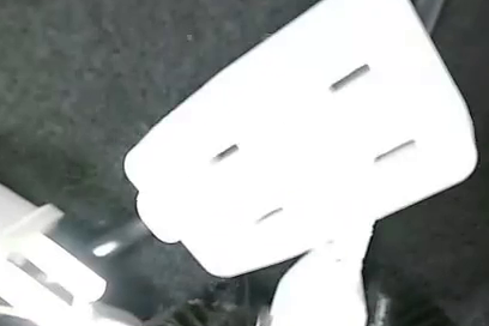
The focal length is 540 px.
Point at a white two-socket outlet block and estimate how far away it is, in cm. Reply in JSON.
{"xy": [337, 124], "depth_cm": 7.8}
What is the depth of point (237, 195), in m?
0.086
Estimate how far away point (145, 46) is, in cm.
9.2
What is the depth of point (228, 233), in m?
0.090
